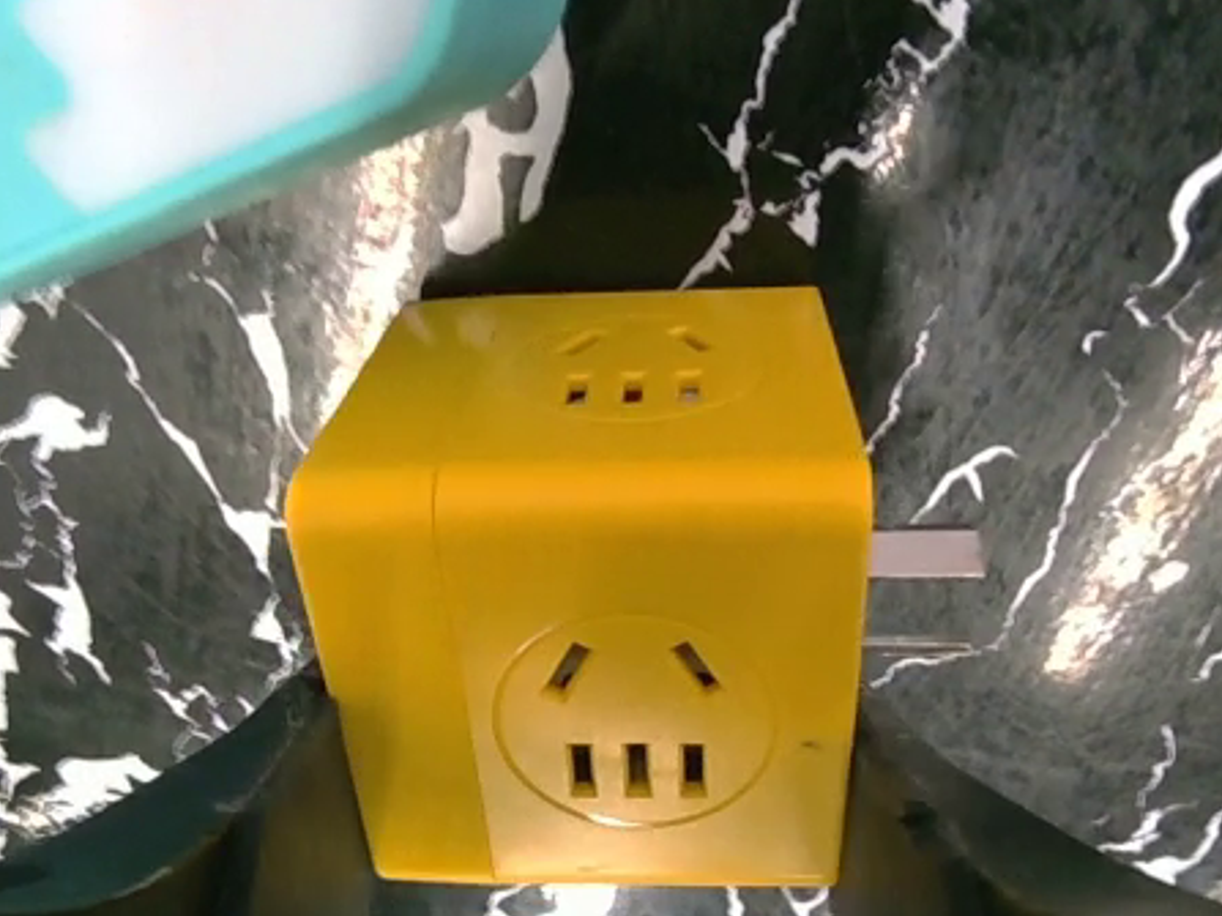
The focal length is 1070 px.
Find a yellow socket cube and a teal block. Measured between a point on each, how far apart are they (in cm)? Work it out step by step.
Yellow socket cube: pixel (580, 619), depth ≈ 11.1 cm
Teal block: pixel (157, 58), depth ≈ 9.5 cm
Difference in the image plane ≈ 6.4 cm
Depth difference = 11.1 − 9.5 = 1.6 cm
Straight-line distance = √(difference in the image plane² + depth difference²) = √(6.4² + 1.6²) = 6.6 cm
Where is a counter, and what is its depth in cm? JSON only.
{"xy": [1168, 304], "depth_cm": 14.9}
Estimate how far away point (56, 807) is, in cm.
21.5
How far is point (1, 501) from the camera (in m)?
0.177
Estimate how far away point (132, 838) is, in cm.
8.4
